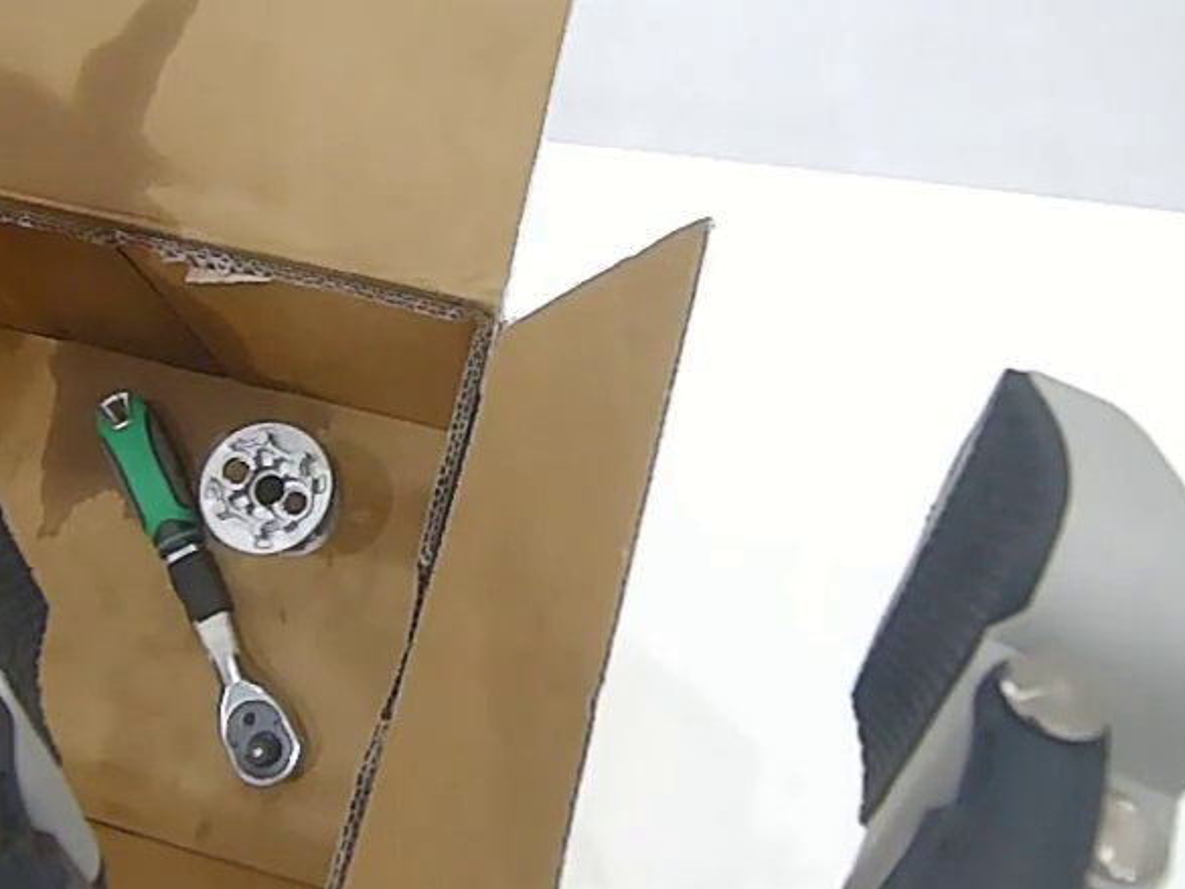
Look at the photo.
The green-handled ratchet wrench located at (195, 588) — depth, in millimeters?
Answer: About 447 millimeters.
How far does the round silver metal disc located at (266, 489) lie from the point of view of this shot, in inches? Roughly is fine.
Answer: Estimated at 17 inches.
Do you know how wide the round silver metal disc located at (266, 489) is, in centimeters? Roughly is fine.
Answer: It's about 6 centimeters across.
